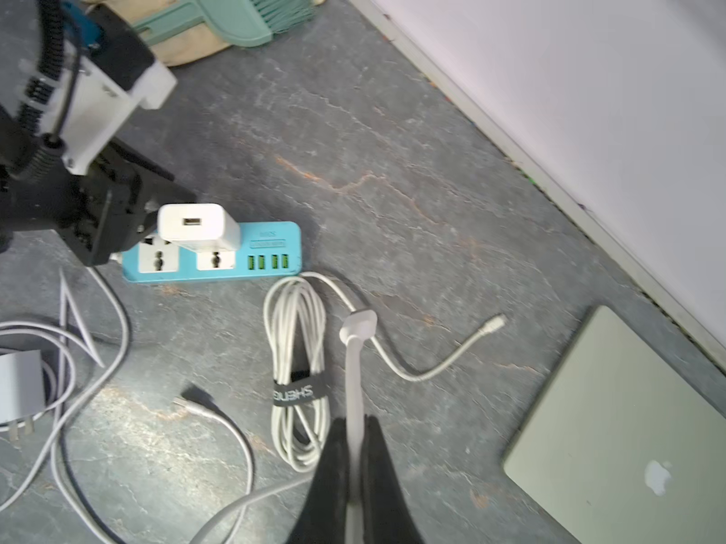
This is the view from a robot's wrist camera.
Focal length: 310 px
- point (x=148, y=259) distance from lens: 26.1 centimeters
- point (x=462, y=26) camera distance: 33.0 centimeters
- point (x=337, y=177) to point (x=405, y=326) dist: 17.0 centimeters
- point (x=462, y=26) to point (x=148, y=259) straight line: 38.6 centimeters
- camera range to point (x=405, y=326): 33.3 centimeters
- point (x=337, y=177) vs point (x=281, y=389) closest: point (x=281, y=389)
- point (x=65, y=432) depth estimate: 26.4 centimeters
